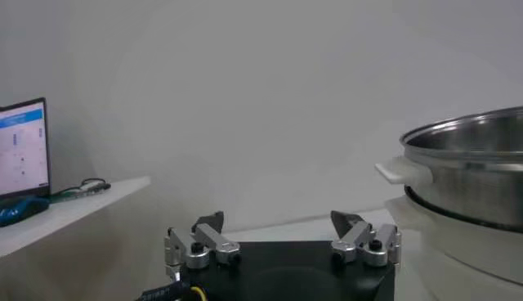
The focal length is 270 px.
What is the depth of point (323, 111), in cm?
66.5
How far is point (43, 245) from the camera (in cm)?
83.6
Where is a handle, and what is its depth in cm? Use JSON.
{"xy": [402, 172], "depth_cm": 32.1}
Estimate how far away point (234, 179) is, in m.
0.720
